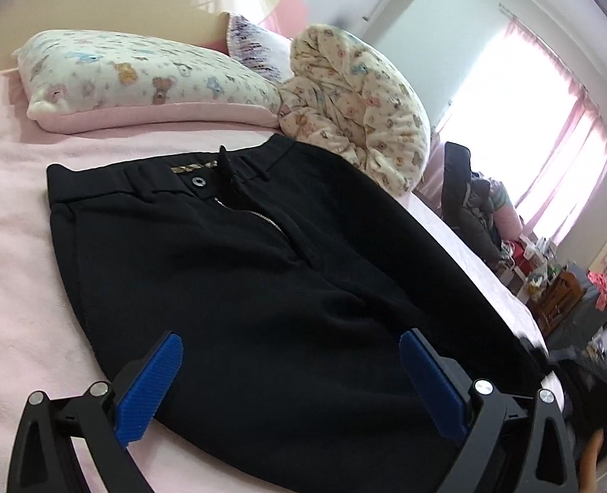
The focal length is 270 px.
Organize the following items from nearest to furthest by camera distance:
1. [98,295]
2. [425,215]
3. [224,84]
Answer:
[98,295], [224,84], [425,215]

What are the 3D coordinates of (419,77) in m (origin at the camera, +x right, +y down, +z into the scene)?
(1.051, -1.531, 1.852)

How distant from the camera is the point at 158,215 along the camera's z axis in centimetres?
17.9

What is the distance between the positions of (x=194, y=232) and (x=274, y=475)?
17.2 cm

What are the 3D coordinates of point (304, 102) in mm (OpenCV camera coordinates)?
(5, -379, 623)

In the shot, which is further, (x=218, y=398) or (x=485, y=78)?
(x=485, y=78)

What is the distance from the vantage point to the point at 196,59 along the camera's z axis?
0.403 m

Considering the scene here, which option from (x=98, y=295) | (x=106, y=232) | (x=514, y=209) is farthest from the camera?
(x=514, y=209)

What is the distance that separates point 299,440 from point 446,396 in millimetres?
96

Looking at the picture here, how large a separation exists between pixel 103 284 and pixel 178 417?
0.087 meters

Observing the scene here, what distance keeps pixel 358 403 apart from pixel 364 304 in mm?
105

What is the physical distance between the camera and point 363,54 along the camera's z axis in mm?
531

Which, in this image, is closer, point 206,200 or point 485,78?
point 206,200

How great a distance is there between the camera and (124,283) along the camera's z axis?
0.133 m

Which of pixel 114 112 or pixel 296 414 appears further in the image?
pixel 114 112

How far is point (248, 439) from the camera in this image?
0.107 meters

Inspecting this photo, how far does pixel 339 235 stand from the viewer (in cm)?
33.1

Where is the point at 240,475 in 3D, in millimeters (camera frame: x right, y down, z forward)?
(-32, 120, 97)

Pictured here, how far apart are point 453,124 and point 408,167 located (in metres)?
1.913

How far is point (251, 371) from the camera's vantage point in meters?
0.141

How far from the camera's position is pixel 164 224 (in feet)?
0.589

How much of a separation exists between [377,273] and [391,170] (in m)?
0.359

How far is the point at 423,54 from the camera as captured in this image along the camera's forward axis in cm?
173.9
